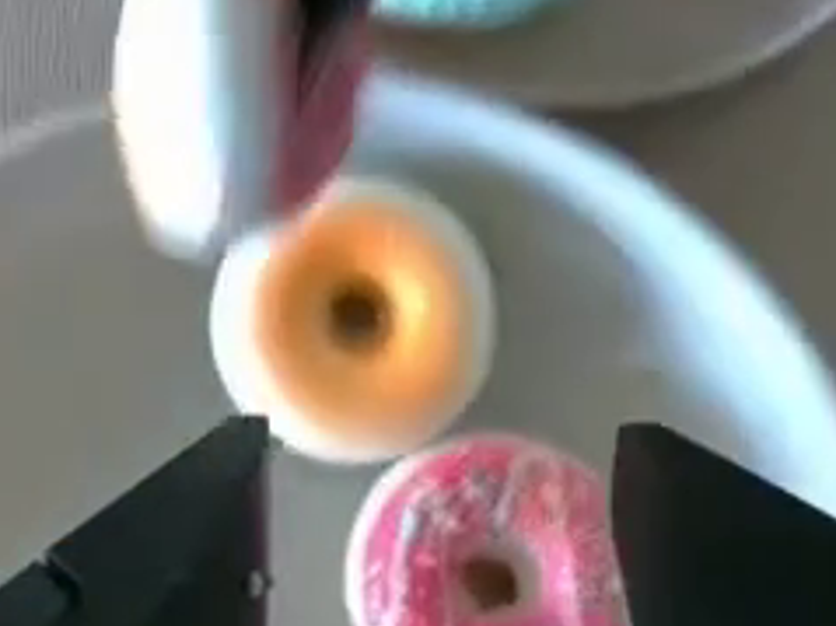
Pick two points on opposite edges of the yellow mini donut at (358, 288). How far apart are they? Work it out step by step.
True span ≈ 5.0 cm
Edges: (239, 402), (476, 253)
Apparent span = √((476 - 239)² + (402 - 253)²) = 280 px
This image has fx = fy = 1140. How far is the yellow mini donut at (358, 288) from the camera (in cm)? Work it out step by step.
Depth = focal length · true span / apparent span = 1140 · 5.0 / 280 = 20.4 cm
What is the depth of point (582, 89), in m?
0.23
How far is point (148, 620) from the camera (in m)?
0.07
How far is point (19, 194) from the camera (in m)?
0.22
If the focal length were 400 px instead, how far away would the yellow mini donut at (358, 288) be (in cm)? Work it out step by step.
Depth = focal length · true span / apparent span = 400 · 5.0 / 280 = 7.1 cm
